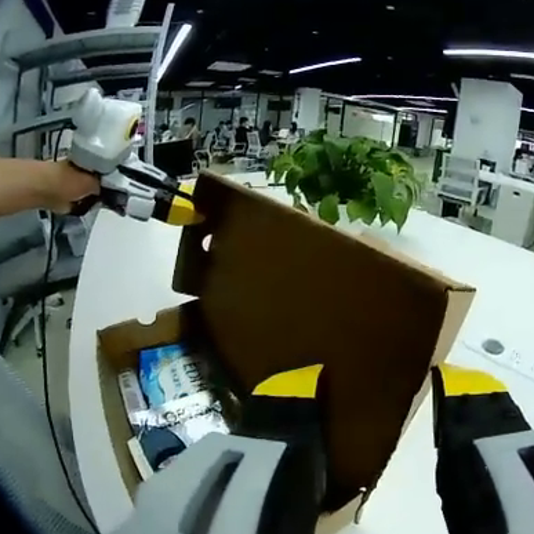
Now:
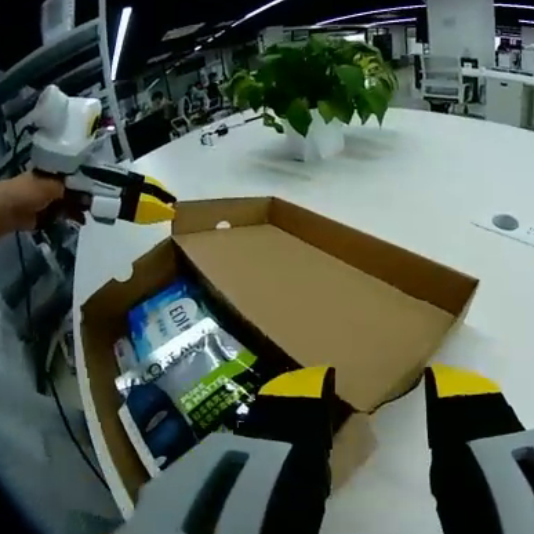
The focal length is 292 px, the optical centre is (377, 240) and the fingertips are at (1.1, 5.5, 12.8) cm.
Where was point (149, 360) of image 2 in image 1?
[166, 407]
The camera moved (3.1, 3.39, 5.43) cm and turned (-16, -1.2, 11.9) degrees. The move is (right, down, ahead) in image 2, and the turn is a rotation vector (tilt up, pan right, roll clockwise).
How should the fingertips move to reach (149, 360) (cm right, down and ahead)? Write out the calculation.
In image 1: (166, 407)
Lens distortion: too large to triangulate
Depth: about 17.8 cm
Right of the camera: about -19.8 cm
Down from the camera: about 10.4 cm
Offset = (right, down, depth) - fingertips = (-19.8, 10.4, 17.8) - (1.1, 5.5, 12.8) = (-20.9, 4.9, 5.0) cm
If I closed now, would that point be between the fingertips? no
